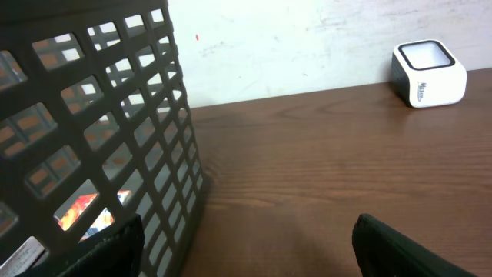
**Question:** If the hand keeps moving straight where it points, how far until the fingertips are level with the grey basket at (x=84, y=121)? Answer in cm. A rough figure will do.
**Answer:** I'd say 6 cm.

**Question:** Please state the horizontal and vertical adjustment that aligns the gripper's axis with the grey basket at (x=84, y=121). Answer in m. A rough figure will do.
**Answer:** It's 0.09 m to the left and 0.02 m up in the gripper's frame.

